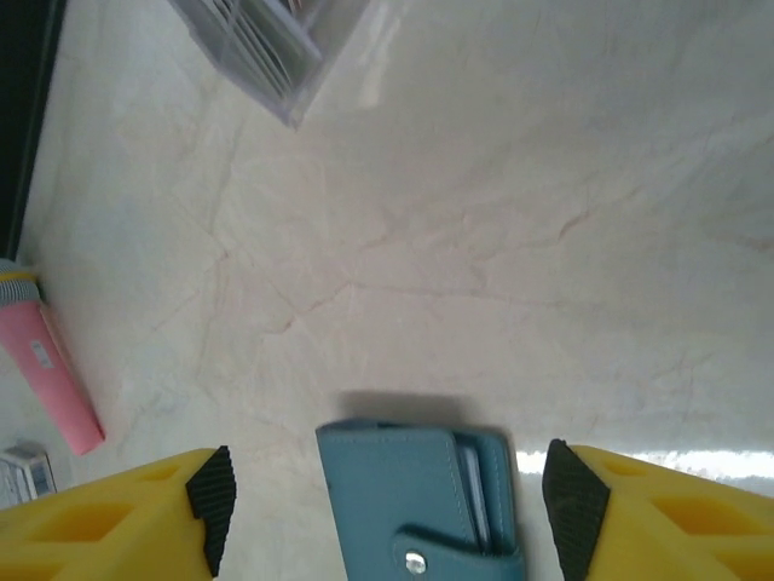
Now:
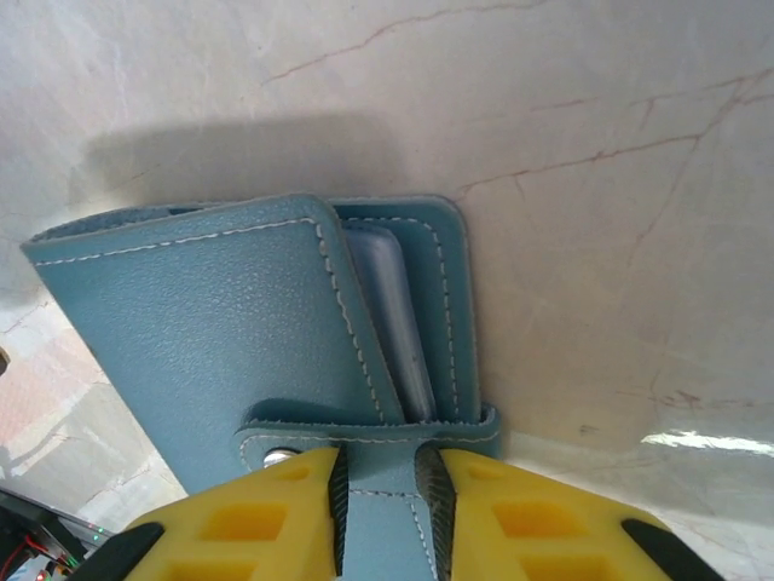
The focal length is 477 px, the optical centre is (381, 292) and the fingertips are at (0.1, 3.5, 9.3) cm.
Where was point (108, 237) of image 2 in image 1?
[360, 435]
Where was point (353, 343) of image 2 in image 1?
[456, 498]
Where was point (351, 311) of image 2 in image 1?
[456, 482]
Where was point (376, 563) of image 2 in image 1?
out of view
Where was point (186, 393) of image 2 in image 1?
[370, 513]
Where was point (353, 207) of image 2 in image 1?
[460, 434]
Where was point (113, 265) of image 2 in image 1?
[357, 447]
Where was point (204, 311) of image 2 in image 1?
[392, 474]
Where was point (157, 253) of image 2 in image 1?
[378, 444]
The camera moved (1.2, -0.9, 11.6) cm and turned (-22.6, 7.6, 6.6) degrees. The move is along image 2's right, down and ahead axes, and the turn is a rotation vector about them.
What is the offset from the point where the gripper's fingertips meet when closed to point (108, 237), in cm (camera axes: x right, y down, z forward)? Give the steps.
In image 1: (360, 435)
Lens distortion: small
With the camera's turn undone = (360, 435) rotated by (22.6, -7.6, -6.6) degrees = (303, 248)
Disparity in x = 303 − 108 = 195 px
Pixels from centre = 303 − 381 = -78 px
Depth = (focal length × move right − pixels from centre × move ahead) ÷ disparity = (477 × 1.2 − (-78) × 11.6) ÷ 195 = (572.4 − (-904.8)) ÷ 195 = 1477.2 ÷ 195 = 7.6 cm
Right of the camera = (x − centre x) × depth ÷ focal length = (108 − 381) × 7.6 ÷ 477 = -4.3 cm
Down from the camera = (y − centre y) × depth ÷ focal length = (237 − 292) × 7.6 ÷ 477 = -0.9 cm
From the fingertips = (right, down, depth) − fingertips = (-4.3, -0.9, 7.6) − (0.1, 3.5, 9.3) = (-4.4, -4.4, -1.7) cm
Would the fingertips close on that exact spot? no
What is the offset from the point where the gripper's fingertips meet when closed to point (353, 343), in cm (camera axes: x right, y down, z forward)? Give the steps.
In image 1: (456, 498)
Lens distortion: small
With the camera's turn undone = (456, 498) rotated by (22.6, -7.6, -6.6) degrees = (399, 292)
Disparity in y = 292 − 343 = -51 px
Pixels from centre = 292 − 292 = 0 px
Depth = (focal length × move down − pixels from centre × move ahead) ÷ disparity = (477 × (-0.9) − 0 × 11.6) ÷ (-51) = (-429.3 − 0) ÷ (-51) = -429.3 ÷ (-51) = 8.4 cm
Right of the camera = (x − centre x) × depth ÷ focal length = (353 − 381) × 8.4 ÷ 477 = -0.5 cm
Down from the camera = (y − centre y) × depth ÷ focal length = (343 − 292) × 8.4 ÷ 477 = 0.9 cm
From the fingertips = (right, down, depth) − fingertips = (-0.5, 0.9, 8.4) − (0.1, 3.5, 9.3) = (-0.6, -2.6, -0.9) cm
Would the fingertips close on that exact spot? no
